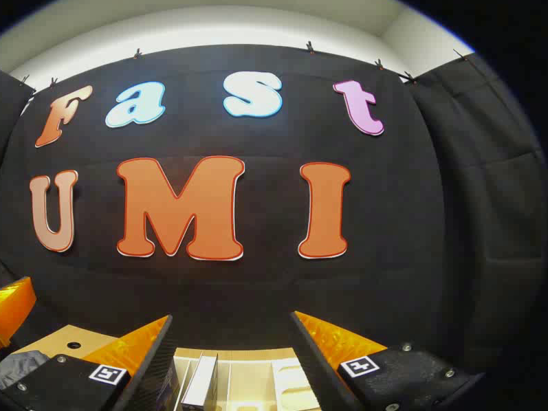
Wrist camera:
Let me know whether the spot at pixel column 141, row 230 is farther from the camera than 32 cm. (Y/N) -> Y
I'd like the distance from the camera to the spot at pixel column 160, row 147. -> That's 53.8 cm.
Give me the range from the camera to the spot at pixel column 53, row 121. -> 47.6 cm from the camera.
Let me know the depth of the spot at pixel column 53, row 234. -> 45.6 cm from the camera.
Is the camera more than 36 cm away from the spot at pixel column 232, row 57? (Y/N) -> Y
